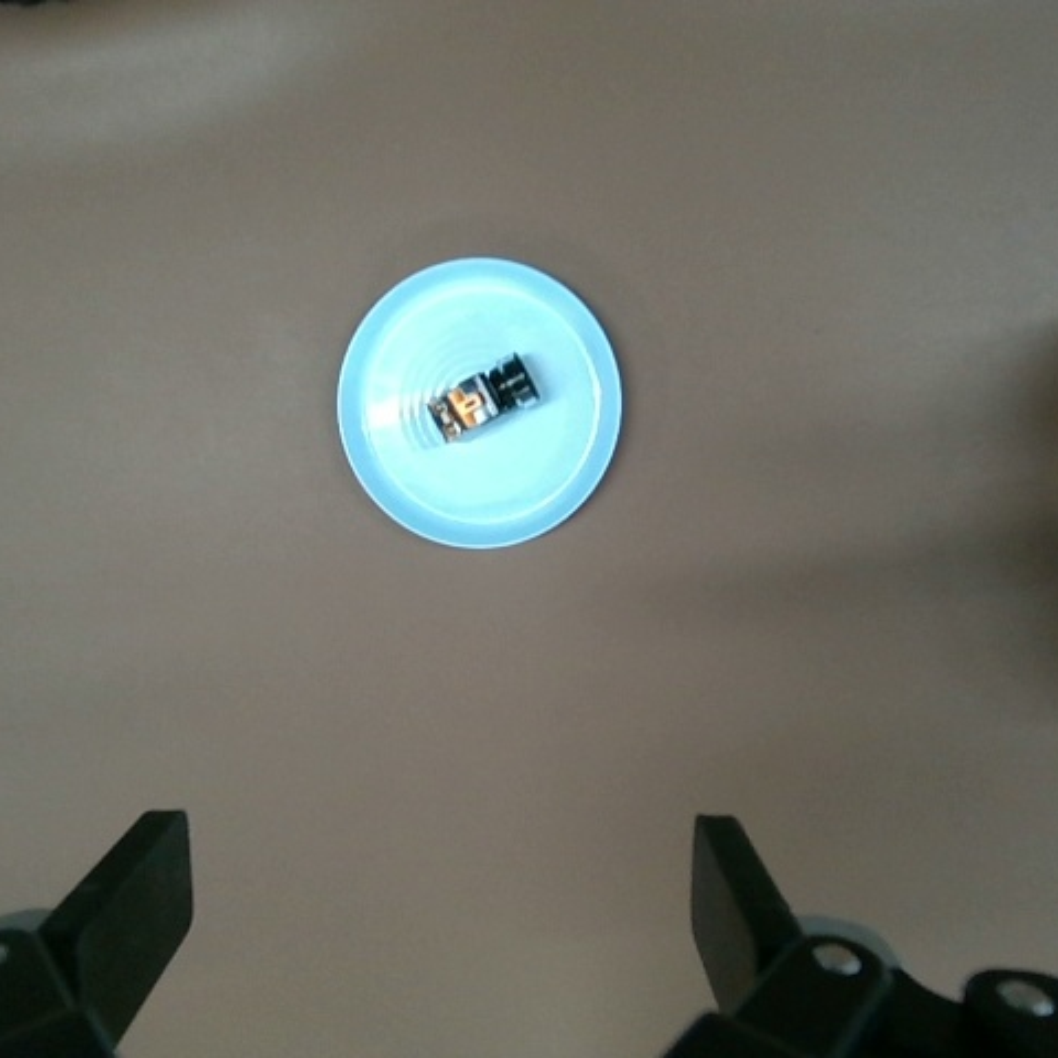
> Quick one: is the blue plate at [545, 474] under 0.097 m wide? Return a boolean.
false
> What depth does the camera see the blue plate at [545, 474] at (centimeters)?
56.7 cm
